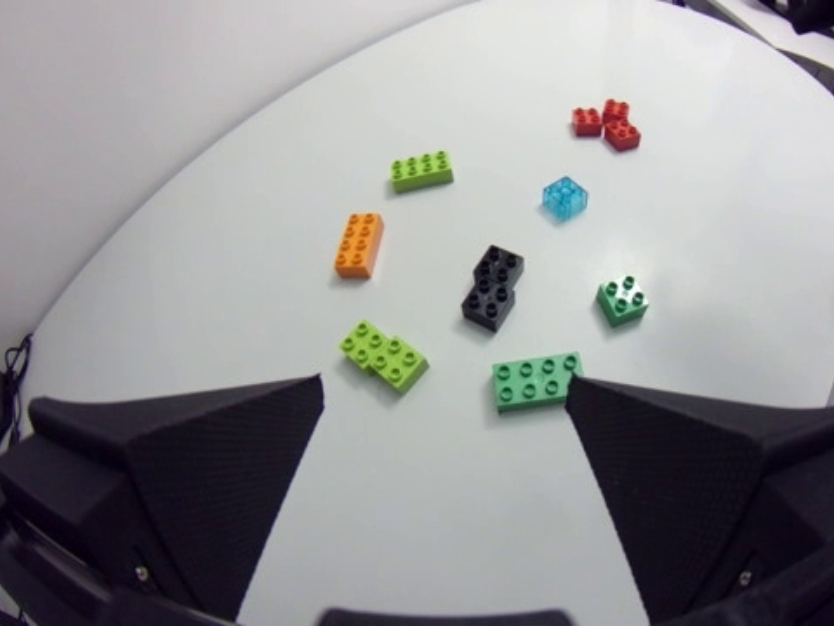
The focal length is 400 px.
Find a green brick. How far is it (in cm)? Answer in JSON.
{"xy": [534, 379], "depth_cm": 26.3}
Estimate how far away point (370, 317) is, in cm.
33.6
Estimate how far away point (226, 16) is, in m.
0.468
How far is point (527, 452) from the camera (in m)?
0.254
